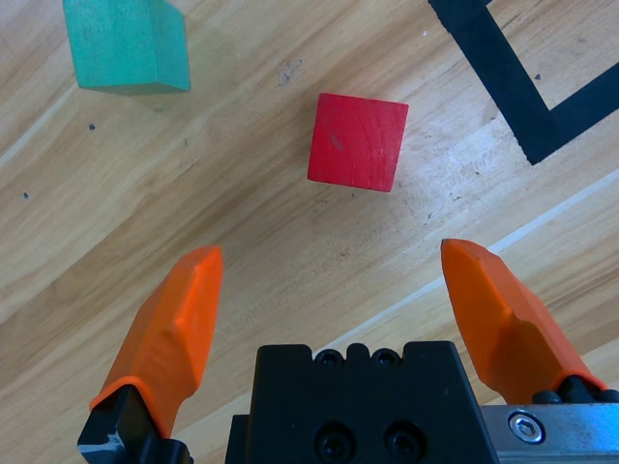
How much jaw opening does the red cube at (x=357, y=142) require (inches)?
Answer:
Approximately 1.6in.
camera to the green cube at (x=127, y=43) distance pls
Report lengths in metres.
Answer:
Approximately 0.171m.
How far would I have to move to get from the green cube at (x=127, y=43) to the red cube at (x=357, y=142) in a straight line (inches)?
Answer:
Approximately 4.5in.
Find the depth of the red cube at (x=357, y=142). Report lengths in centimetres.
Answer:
Approximately 17.1cm.
